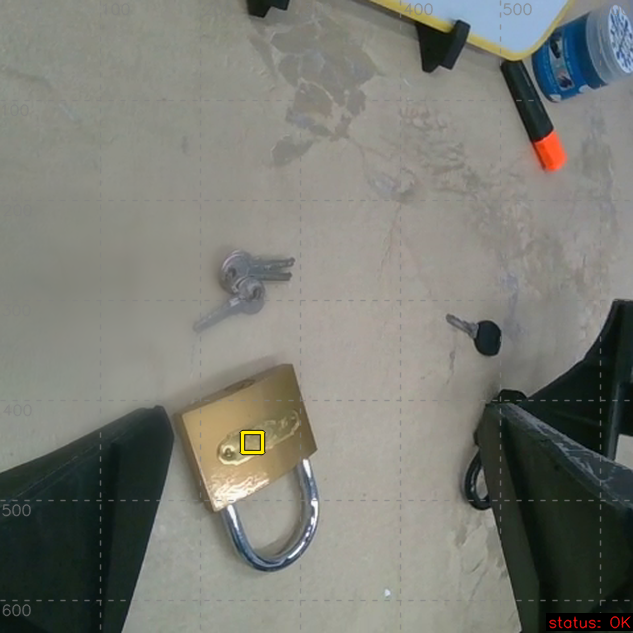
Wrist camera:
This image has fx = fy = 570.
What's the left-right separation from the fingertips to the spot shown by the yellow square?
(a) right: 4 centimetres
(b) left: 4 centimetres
b
